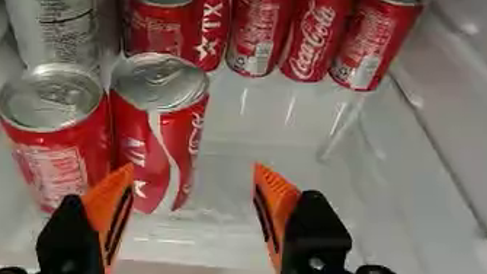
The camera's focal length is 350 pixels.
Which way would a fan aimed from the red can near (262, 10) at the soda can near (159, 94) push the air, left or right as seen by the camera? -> Left
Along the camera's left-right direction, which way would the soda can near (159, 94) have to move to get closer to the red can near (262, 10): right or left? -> Right
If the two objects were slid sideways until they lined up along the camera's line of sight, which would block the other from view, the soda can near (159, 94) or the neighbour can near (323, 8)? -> The soda can
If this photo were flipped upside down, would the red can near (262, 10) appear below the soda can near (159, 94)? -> Yes
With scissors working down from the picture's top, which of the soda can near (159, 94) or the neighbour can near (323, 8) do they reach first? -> The neighbour can
